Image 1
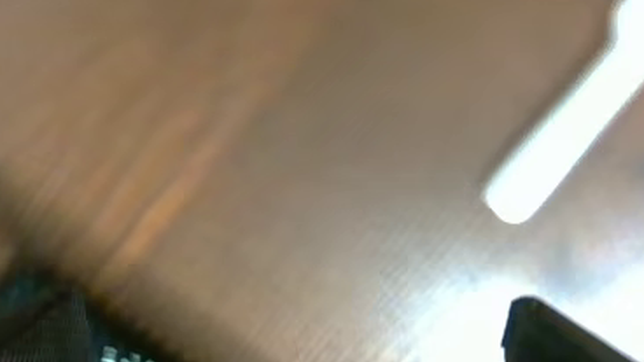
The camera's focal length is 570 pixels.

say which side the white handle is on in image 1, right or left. Right
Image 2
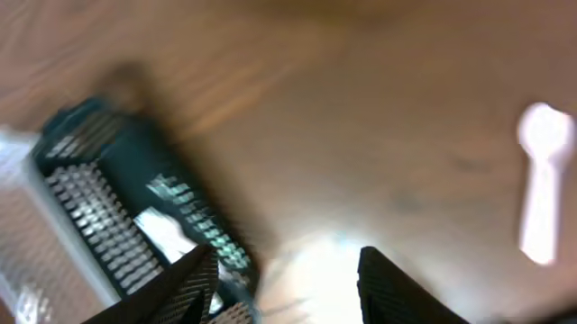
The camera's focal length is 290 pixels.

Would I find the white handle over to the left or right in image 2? Right
